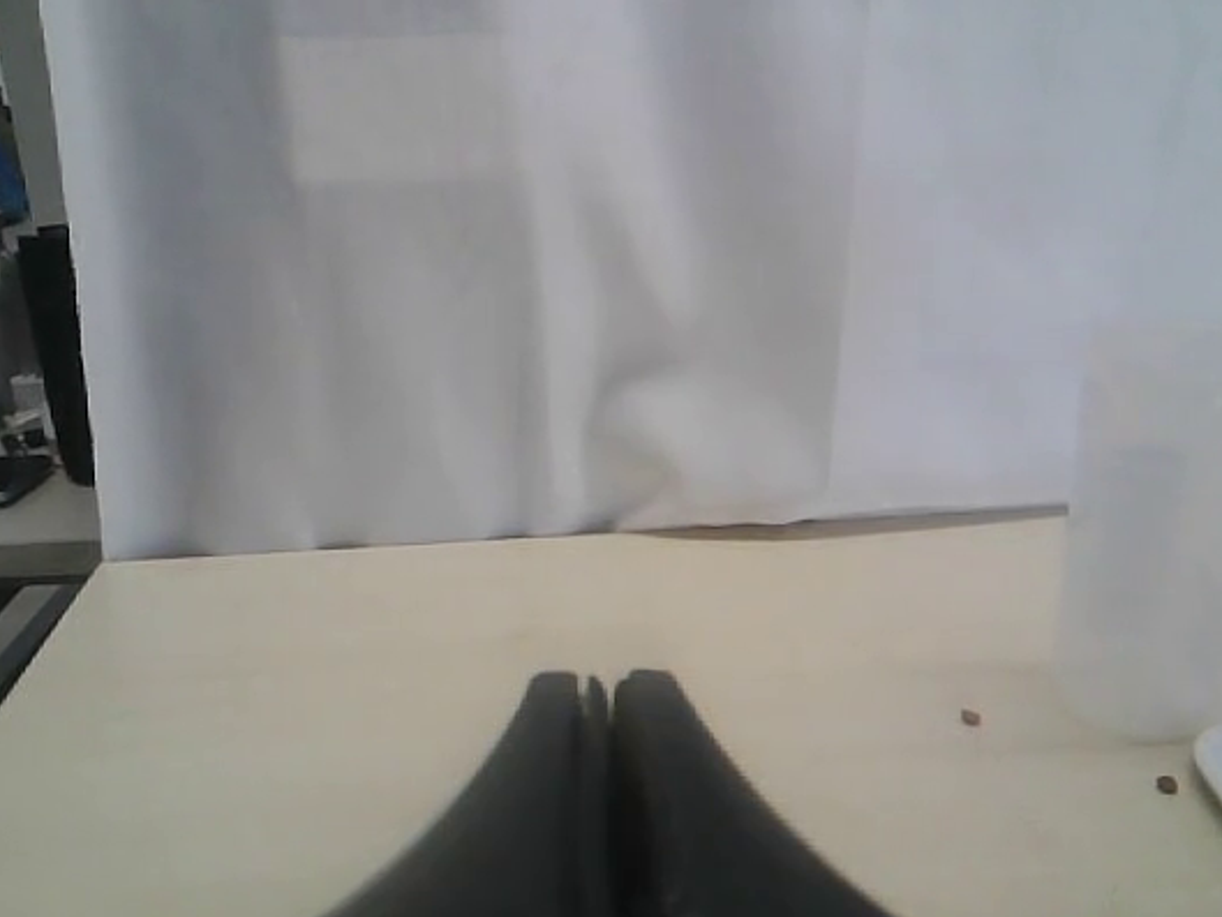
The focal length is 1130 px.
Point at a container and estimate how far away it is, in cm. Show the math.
Position in the image: (1165, 543)
Edges: (1109, 727), (1209, 326)
Size in the image = √((1209 − 1109)² + (727 − 326)²) = 413 px
Physical size ≈ 17.9 cm
Distance from the camera = focal length × physical size ÷ size in the image = 1130 × 17.9 ÷ 413 = 49.0 cm
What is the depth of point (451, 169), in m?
0.63
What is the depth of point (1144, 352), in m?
0.47
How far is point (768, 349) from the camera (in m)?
0.67
